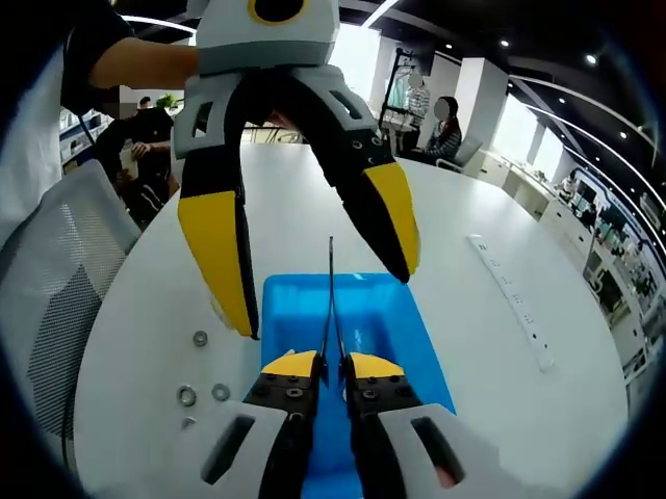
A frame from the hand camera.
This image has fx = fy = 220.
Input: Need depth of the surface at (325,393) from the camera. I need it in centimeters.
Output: 15.0cm.
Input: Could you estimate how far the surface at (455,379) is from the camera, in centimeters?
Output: 16.9cm.
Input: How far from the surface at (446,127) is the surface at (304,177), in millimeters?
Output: 1861mm.
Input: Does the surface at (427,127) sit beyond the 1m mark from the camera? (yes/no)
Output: Yes.
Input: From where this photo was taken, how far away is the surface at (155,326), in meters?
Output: 0.156m.
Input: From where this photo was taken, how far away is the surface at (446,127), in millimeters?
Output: 1573mm.
